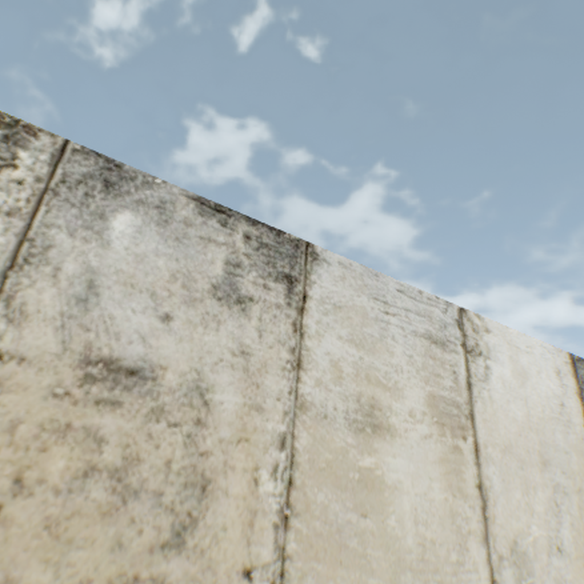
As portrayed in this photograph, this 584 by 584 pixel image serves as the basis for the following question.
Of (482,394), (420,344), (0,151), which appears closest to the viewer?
(0,151)

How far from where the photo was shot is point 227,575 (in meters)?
1.59

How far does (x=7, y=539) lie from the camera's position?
4.11ft

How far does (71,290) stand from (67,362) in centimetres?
26

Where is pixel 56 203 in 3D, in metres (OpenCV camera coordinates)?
(-0.91, -0.34, 1.55)

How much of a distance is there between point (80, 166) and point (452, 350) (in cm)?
225

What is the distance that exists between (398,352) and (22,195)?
1.94 meters

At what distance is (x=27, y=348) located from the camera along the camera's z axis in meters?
1.39

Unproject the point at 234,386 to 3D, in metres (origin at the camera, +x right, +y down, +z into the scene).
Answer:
(-0.24, 0.38, 1.79)

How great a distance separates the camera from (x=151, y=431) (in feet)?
5.11

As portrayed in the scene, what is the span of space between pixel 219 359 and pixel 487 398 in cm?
176

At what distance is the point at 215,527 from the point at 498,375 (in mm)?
2018

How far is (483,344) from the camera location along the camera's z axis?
2.87 meters

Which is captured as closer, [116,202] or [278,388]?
[116,202]

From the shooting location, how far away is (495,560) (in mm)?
2365

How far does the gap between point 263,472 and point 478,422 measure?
1431 mm

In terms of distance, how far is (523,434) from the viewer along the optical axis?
9.25 feet

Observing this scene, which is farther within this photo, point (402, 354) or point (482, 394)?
point (482, 394)

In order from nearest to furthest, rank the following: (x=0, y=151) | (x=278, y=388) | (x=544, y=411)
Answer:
1. (x=0, y=151)
2. (x=278, y=388)
3. (x=544, y=411)

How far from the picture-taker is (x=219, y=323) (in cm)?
183

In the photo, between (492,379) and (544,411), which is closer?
(492,379)

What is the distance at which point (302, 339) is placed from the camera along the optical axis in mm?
2055

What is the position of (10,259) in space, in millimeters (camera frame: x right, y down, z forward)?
(-992, -115, 1417)
